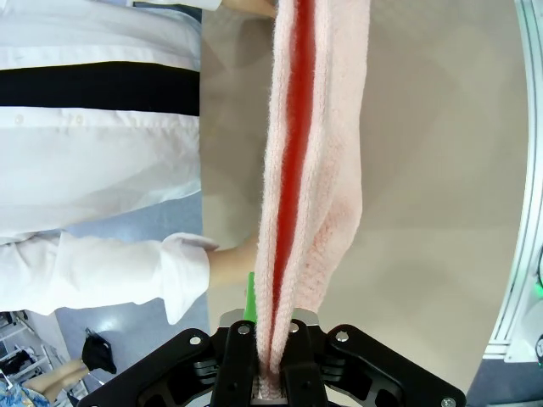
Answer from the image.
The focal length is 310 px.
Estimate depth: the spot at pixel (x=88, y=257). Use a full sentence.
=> The distance between the lens and the spot at pixel (x=88, y=257) is 38.7 cm.
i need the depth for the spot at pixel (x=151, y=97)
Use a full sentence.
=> The z-distance from the camera to the spot at pixel (x=151, y=97) is 45.6 cm.
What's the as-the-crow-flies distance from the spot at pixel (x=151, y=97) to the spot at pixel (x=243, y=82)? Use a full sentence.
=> The Euclidean distance from the spot at pixel (x=151, y=97) to the spot at pixel (x=243, y=82) measures 16.8 cm.
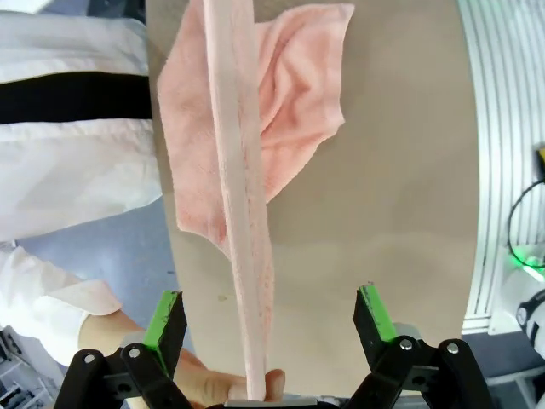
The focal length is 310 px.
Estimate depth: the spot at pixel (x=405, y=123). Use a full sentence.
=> The distance between the lens and the spot at pixel (x=405, y=123) is 45.5 cm.
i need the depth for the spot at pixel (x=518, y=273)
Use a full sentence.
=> The z-distance from the camera to the spot at pixel (x=518, y=273) is 54.4 cm.
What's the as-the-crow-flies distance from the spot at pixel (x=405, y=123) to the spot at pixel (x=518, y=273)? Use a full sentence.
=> The Euclidean distance from the spot at pixel (x=405, y=123) to the spot at pixel (x=518, y=273) measures 46.5 cm.
